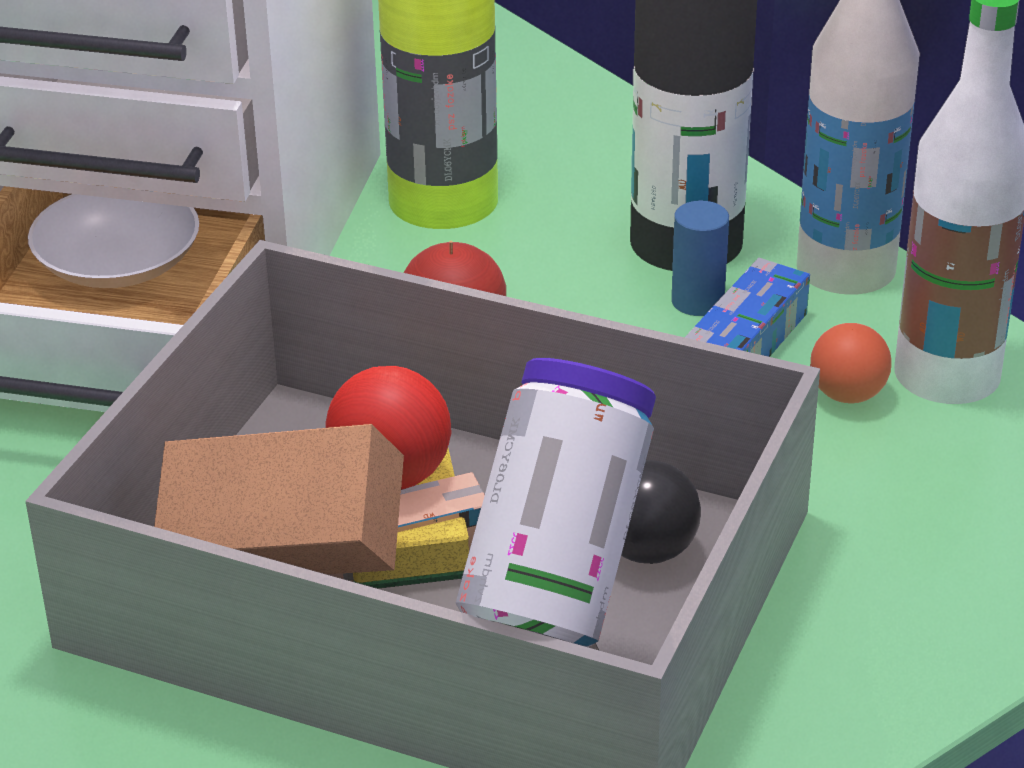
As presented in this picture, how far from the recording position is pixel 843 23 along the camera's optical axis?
161.8cm

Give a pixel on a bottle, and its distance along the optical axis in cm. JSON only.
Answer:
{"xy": [965, 225], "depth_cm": 153.3}

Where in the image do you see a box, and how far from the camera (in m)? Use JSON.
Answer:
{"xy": [288, 496], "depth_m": 1.384}

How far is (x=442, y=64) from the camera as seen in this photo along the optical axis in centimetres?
171.9

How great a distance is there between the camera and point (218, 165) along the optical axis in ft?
5.313

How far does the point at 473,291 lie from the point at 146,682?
13.29 inches

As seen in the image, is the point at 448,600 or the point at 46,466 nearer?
the point at 448,600

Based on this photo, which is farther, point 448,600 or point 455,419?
point 455,419

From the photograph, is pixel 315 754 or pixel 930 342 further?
pixel 930 342

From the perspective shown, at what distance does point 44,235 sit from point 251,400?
0.807 feet

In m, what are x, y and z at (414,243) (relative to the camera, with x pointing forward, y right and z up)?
(1.793, -0.076, 0.110)

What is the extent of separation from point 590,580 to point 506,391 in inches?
12.26

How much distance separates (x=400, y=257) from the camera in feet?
5.832

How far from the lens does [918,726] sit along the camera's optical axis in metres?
1.374

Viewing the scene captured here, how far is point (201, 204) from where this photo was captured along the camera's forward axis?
1.658 metres

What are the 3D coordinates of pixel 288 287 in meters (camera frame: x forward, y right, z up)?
(1.587, -0.154, 0.067)

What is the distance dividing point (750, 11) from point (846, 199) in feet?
0.510

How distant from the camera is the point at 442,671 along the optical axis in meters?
1.305

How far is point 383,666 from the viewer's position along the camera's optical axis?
1322 millimetres
